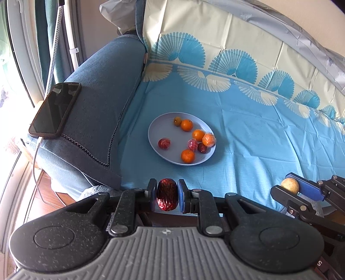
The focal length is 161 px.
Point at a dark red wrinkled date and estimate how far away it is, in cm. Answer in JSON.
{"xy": [167, 197], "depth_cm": 13.1}
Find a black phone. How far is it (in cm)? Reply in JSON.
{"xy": [56, 109], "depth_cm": 25.8}
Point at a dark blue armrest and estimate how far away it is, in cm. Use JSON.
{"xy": [101, 90], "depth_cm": 35.4}
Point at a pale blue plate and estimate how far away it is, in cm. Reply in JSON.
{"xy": [159, 127], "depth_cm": 47.2}
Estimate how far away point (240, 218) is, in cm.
6.5
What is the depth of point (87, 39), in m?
0.78
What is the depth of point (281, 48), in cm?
56.9
